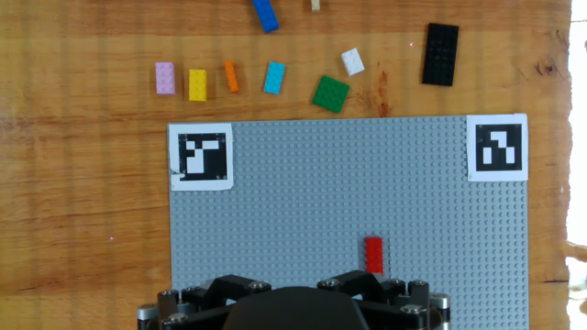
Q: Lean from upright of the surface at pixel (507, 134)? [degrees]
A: 89 degrees.
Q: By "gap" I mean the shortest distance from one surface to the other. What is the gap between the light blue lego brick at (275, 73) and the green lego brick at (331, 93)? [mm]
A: 36 mm.
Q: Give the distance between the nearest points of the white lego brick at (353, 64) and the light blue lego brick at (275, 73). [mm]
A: 59 mm.
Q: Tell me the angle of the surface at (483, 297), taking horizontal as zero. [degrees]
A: 1 degree.
